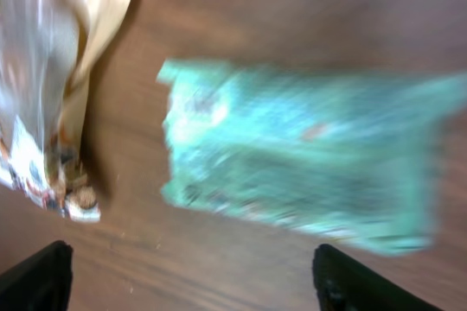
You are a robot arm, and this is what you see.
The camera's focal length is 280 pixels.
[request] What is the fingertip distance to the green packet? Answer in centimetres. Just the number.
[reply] 8.2
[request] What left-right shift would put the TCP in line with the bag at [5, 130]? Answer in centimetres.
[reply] left by 14.1
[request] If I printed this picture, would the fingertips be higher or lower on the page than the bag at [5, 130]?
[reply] lower
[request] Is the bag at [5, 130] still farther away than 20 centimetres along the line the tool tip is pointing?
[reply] no
